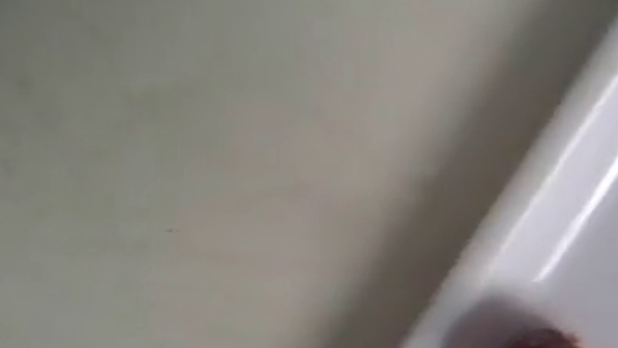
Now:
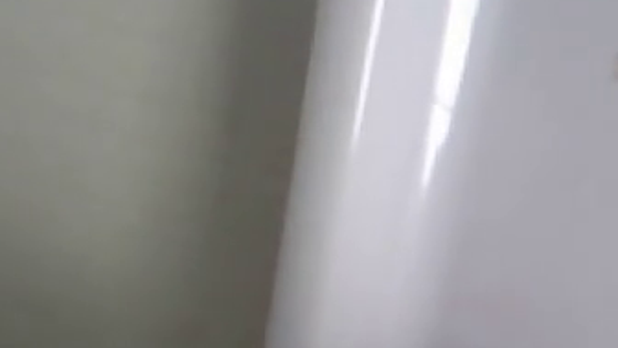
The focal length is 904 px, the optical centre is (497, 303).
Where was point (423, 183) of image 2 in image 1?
out of view
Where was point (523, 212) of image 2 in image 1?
out of view
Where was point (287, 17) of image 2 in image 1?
[582, 25]
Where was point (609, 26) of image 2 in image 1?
out of view
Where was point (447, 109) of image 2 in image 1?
out of view
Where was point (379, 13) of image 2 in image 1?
out of view
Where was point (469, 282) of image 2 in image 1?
out of view
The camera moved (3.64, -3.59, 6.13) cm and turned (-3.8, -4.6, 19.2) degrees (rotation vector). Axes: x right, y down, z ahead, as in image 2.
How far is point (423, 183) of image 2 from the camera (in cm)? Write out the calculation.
Match in image 1: out of view, so can't triangulate
Depth by eye ≈ 11.7 cm
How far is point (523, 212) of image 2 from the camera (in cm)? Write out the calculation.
Match in image 1: out of view, so can't triangulate
Depth by eye ≈ 11.9 cm
